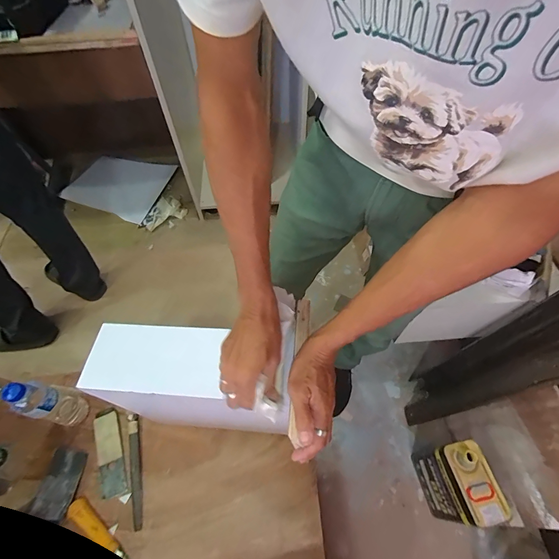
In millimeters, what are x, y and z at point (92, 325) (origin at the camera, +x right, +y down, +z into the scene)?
(-750, 184, 1267)

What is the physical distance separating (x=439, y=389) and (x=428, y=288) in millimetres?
767

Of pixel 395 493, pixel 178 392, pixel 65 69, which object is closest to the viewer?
pixel 178 392

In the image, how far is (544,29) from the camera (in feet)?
0.442

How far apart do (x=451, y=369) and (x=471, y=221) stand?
2.625 feet

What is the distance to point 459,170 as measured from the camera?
0.241 m

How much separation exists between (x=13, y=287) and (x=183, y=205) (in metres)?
0.806

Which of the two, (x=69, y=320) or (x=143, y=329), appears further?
(x=69, y=320)

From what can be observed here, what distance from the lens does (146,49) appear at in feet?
3.172

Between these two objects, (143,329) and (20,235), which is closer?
(143,329)

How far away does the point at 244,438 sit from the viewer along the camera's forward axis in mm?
709

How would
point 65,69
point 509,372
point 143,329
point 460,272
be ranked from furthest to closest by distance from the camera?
point 65,69, point 509,372, point 143,329, point 460,272

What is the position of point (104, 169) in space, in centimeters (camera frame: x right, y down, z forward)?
(-100.9, -63.2, 181.9)

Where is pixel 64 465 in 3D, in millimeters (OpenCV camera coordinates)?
(-443, 382, 650)

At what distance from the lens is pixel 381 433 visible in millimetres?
1068

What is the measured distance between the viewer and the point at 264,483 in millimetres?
669

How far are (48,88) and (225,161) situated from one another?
1218 millimetres

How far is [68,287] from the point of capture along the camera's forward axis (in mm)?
1233

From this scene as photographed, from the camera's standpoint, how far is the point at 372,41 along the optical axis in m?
0.187

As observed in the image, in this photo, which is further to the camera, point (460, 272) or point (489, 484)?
point (489, 484)

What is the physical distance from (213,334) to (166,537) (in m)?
0.442

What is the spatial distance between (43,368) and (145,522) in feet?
2.630

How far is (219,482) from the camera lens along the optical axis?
667mm
